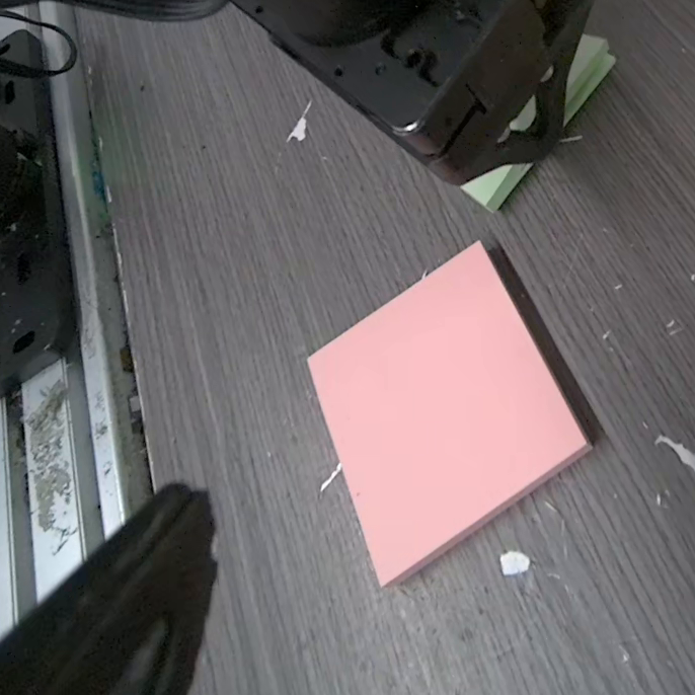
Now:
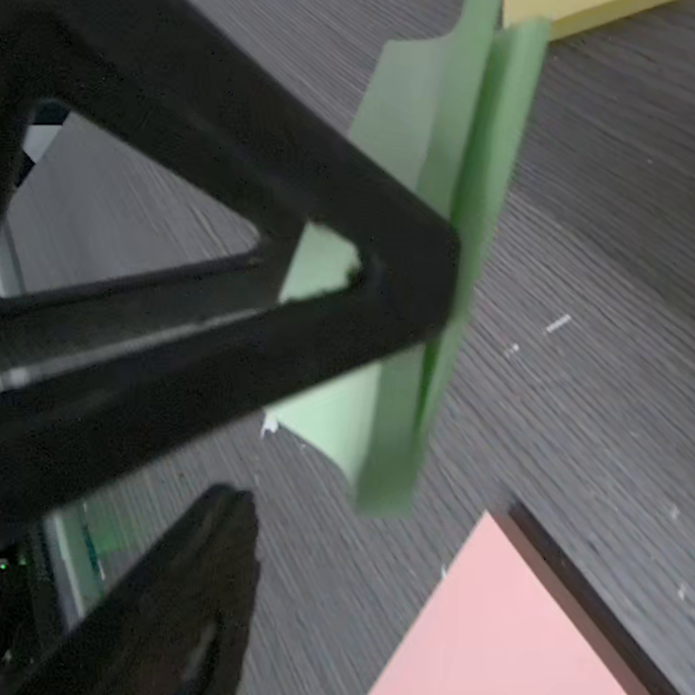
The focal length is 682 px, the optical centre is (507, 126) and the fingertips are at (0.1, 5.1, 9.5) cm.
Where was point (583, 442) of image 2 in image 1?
[563, 223]
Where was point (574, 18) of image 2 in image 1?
out of view
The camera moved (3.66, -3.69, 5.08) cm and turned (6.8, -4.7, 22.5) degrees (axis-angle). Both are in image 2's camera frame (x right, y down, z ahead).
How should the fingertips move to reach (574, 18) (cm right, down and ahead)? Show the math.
Same point in image 1: out of view, so can't triangulate
Depth by eye: about 25.2 cm
Right of the camera: about 2.5 cm
Down from the camera: about -3.7 cm
From the fingertips = (right, down, depth) - fingertips = (2.5, -3.7, 25.2) - (0.1, 5.1, 9.5) = (2.4, -8.8, 15.7) cm
Between the fingers? no
